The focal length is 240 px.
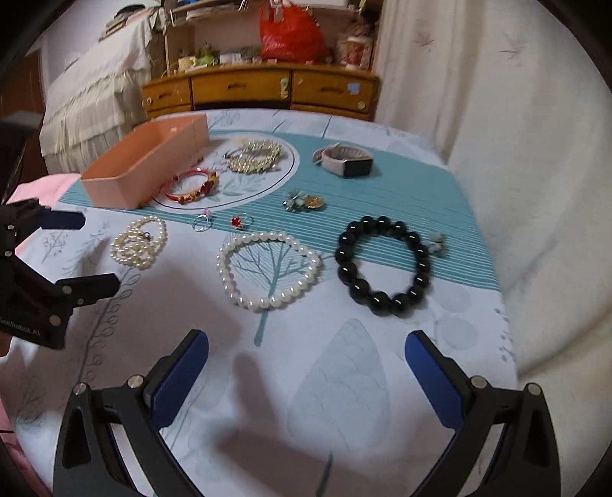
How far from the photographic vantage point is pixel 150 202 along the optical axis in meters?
0.21

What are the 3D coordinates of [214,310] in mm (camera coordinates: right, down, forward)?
(-63, 32, 148)

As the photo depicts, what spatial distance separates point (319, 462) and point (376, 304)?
0.352 ft

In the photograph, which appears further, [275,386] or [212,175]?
[212,175]

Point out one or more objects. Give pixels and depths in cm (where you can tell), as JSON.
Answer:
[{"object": "small gold brooch", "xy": [304, 202], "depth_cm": 21.4}, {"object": "single-strand pearl bracelet", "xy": [268, 273]}, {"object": "wooden dresser", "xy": [260, 90], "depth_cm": 79.0}, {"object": "watch", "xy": [346, 161], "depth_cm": 23.8}, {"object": "tree-print tablecloth", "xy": [344, 382], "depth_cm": 12.6}, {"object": "thin silver ring", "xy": [201, 223]}]

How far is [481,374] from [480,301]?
0.223ft

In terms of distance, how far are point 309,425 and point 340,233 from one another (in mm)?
151

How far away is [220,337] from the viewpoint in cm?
13.7

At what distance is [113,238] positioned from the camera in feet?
0.59

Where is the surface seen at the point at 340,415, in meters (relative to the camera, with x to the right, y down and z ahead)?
(0.019, 0.087, 0.113)

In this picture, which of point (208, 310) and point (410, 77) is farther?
point (410, 77)

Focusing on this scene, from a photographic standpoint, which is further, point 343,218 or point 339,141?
point 339,141

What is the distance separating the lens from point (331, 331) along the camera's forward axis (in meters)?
0.15

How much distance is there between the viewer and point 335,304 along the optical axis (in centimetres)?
15.8

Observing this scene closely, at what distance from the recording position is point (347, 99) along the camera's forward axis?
779 mm

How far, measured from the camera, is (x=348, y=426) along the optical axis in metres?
0.11

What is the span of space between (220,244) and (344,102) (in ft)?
3.01

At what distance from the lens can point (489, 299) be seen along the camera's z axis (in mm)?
166
